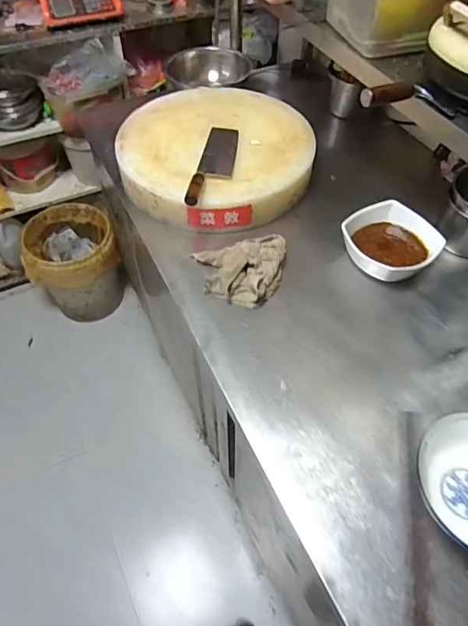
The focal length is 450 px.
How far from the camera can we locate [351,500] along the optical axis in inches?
26.43

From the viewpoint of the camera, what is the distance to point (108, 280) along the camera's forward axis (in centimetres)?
174.8

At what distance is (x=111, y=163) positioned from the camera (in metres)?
1.182

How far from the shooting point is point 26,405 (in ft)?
5.248

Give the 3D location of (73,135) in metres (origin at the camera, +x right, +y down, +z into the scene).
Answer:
(-0.586, -0.645, 1.662)

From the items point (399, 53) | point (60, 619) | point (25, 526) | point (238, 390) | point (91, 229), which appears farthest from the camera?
point (91, 229)

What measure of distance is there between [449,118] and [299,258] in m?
0.383

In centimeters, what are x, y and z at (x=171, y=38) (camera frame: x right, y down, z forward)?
(-24.5, -107.7, 178.9)

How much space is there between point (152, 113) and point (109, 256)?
0.667 m

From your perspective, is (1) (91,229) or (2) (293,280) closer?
(2) (293,280)

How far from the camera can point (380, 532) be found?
63.8cm

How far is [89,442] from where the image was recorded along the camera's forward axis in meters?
1.535

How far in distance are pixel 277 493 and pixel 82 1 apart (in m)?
1.551

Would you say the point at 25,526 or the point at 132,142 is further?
the point at 25,526

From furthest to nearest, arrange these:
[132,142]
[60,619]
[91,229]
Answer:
1. [91,229]
2. [60,619]
3. [132,142]

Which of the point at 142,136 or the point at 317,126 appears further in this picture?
the point at 317,126

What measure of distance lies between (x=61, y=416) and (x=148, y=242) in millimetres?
872

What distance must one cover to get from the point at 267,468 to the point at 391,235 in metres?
0.558

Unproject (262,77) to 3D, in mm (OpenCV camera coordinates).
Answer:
(93, -753, 1455)

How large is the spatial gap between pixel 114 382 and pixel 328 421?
3.659 ft

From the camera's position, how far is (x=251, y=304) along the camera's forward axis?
34.40 inches

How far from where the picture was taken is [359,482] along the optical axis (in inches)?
27.01

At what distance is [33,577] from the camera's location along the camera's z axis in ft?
4.351
